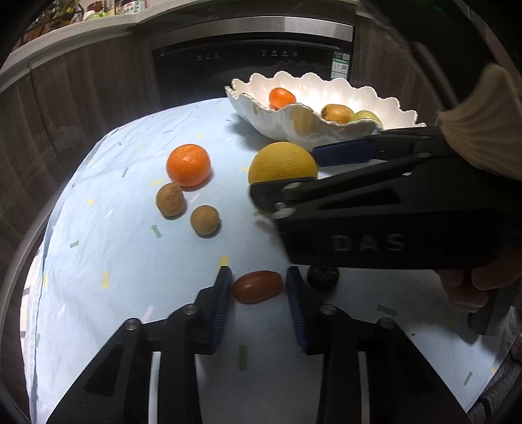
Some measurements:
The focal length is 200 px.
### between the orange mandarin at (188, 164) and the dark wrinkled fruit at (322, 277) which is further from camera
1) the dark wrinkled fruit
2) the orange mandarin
2

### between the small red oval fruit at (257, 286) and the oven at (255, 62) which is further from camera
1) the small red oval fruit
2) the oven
2

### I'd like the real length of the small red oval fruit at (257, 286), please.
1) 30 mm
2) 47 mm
1

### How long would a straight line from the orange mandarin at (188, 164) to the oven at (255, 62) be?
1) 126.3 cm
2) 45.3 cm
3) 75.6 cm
2

